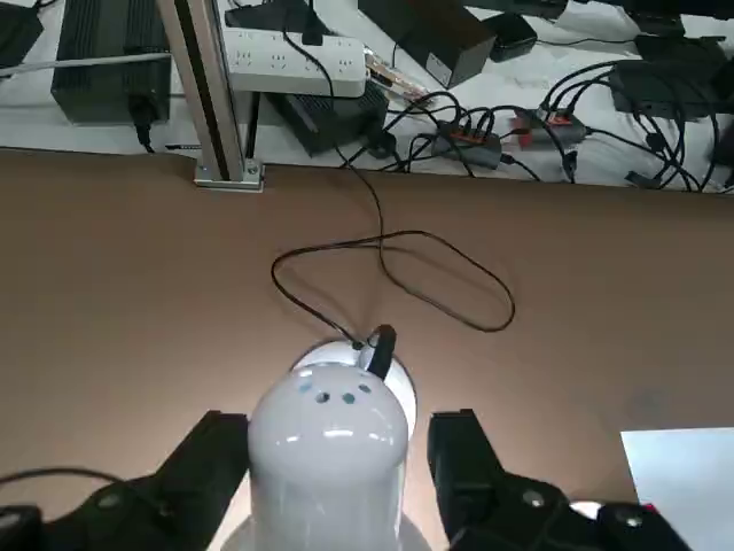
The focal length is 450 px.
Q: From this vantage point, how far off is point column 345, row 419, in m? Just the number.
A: 0.126
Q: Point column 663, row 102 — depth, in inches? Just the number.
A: 28.0
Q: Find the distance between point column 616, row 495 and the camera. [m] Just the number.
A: 0.456
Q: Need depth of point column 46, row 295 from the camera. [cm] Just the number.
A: 47.0
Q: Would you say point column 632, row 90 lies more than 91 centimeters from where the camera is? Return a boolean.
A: False
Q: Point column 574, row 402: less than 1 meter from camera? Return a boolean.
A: True
